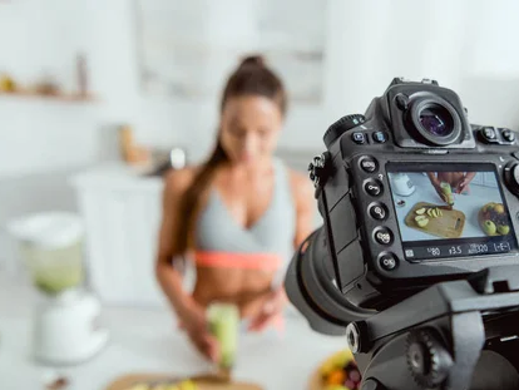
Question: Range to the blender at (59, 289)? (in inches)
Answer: 46.6

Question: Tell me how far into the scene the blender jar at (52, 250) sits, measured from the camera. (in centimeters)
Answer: 121.9

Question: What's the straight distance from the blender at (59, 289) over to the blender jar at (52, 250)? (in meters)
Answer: 0.105

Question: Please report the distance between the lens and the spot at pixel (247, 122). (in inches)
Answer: 46.9

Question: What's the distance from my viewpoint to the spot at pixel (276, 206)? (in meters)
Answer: 1.395

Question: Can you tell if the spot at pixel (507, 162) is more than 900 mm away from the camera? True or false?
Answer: false

